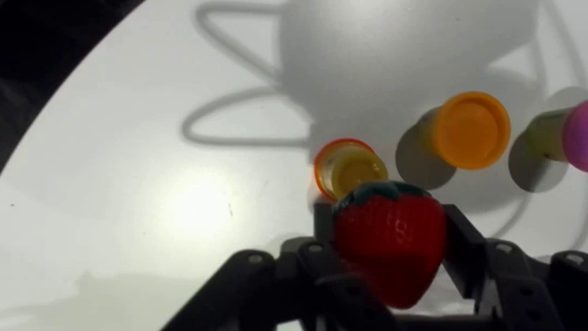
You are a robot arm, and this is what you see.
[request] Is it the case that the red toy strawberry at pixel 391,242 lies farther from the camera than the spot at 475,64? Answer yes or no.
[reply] no
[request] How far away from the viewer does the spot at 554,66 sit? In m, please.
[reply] 0.303 m
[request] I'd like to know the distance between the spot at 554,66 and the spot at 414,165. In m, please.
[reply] 0.135 m
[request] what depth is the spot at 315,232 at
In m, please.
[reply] 0.145 m
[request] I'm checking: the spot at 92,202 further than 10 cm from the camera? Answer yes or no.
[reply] yes
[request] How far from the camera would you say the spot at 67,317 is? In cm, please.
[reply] 31.1 cm
